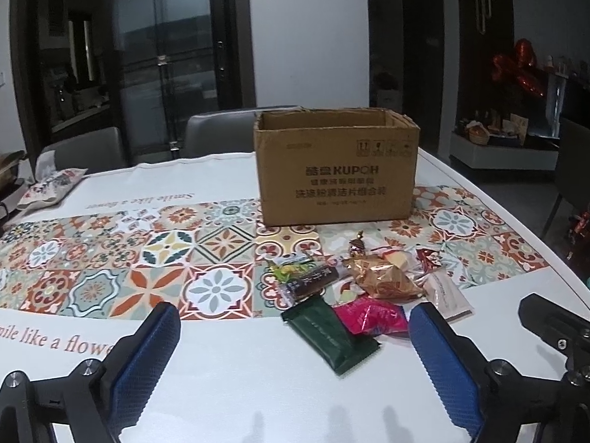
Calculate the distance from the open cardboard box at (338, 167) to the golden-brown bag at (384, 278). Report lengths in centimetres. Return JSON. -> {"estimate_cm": 17.7}
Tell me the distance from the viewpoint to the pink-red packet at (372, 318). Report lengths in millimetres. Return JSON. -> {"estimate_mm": 263}
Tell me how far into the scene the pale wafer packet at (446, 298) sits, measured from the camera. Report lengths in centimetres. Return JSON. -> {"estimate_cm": 28.7}
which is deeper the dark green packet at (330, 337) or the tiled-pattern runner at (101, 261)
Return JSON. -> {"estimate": "tiled-pattern runner"}
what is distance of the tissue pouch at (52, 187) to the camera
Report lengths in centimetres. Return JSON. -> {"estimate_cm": 58.6}
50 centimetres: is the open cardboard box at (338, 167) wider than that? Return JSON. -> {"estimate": false}
